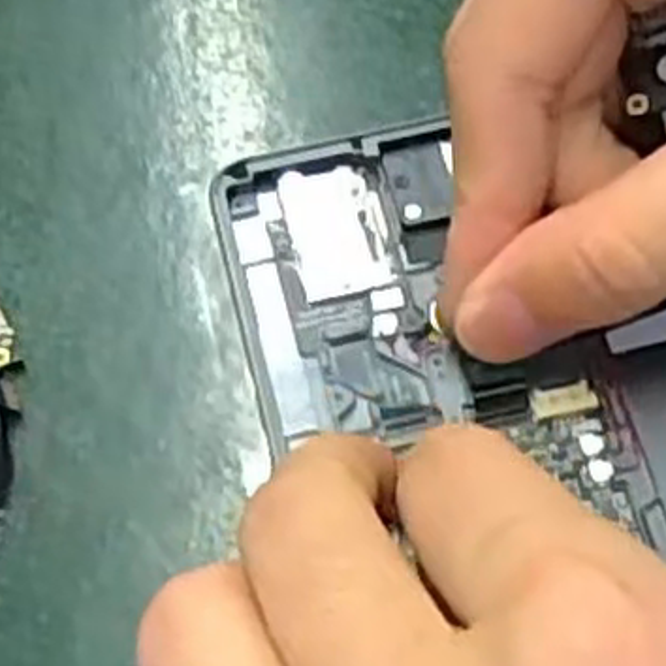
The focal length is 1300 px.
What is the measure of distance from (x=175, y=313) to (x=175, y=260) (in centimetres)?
1.3

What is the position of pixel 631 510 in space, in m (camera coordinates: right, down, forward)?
(0.051, 0.031, 0.221)

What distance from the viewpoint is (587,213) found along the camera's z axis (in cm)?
20.7

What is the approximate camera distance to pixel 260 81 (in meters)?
0.30

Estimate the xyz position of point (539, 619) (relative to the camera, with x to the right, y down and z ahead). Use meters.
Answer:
(0.021, 0.029, 0.132)

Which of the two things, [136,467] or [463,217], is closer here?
[463,217]

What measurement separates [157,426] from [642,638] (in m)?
0.15

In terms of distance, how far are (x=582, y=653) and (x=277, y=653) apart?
1.62 inches

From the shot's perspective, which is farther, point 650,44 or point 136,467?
point 136,467

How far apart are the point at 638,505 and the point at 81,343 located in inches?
4.68

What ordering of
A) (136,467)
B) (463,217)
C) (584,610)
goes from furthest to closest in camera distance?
(136,467)
(463,217)
(584,610)

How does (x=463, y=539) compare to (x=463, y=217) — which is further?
(x=463, y=217)

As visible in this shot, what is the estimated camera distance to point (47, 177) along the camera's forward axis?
0.29 m

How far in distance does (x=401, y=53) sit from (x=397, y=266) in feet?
0.24

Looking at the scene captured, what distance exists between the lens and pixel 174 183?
28.7 cm

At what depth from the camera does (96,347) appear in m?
0.27

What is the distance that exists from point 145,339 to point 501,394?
7.9cm

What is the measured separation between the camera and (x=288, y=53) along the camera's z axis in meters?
0.30

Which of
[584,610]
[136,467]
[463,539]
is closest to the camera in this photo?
[584,610]

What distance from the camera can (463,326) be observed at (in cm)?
22.1

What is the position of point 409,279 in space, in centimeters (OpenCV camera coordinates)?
(1.4, -1.0, 24.6)

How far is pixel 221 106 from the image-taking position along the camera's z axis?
295 mm

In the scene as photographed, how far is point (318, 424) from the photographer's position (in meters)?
0.23
